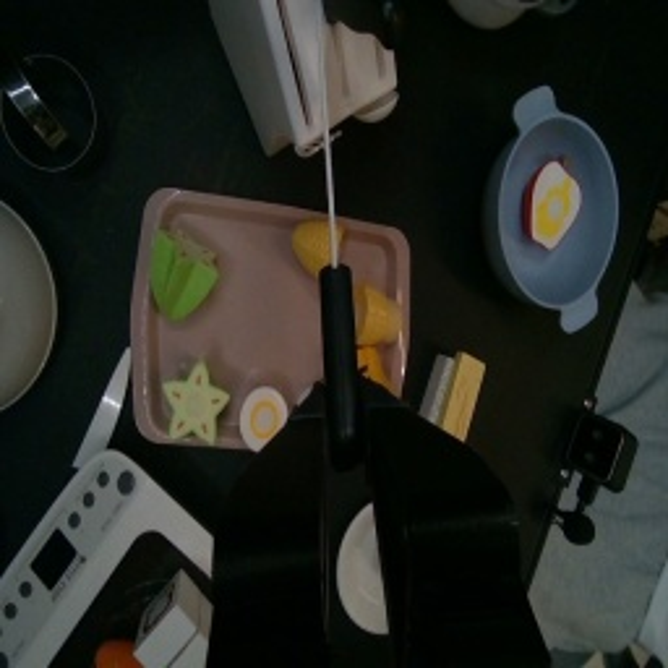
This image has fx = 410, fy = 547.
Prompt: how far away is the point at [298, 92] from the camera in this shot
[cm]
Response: approximately 23.1 centimeters

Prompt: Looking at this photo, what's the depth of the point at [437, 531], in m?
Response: approximately 0.073 meters

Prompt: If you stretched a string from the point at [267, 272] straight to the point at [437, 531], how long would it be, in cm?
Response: approximately 28.4 centimeters

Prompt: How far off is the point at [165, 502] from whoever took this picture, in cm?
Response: approximately 29.9 centimeters

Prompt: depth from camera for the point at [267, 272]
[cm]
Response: approximately 34.0 centimeters

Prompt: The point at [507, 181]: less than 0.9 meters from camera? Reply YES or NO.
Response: YES

